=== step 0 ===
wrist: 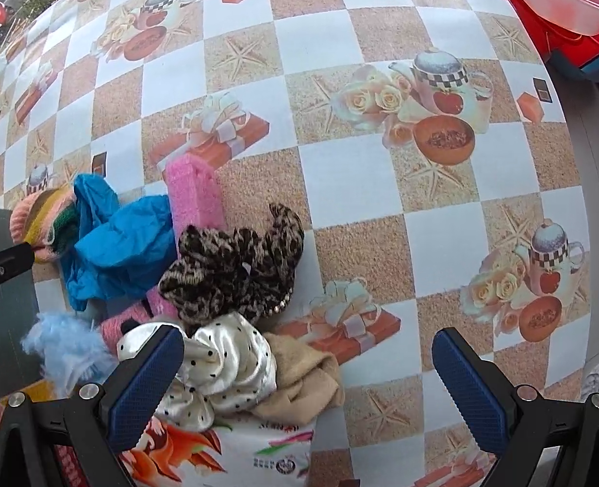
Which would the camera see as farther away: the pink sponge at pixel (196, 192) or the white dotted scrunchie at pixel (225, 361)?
pink sponge
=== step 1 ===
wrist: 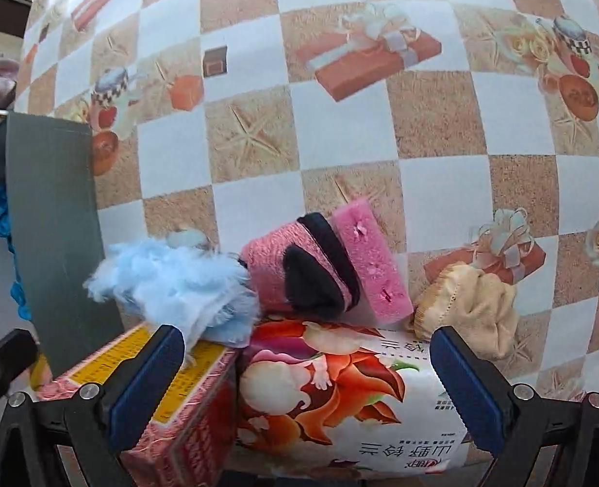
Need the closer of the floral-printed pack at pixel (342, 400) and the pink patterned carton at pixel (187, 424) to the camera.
pink patterned carton
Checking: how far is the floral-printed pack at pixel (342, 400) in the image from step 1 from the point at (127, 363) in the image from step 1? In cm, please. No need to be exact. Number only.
12
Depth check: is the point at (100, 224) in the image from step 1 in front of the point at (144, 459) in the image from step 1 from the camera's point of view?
no
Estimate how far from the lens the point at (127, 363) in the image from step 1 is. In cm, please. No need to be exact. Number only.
8
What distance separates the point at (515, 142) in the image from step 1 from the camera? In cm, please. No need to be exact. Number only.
17
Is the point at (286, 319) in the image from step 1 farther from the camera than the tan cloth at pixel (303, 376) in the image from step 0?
yes
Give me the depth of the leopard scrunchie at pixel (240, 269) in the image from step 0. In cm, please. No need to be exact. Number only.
17
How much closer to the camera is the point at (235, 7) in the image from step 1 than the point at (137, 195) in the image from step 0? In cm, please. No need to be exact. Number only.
5
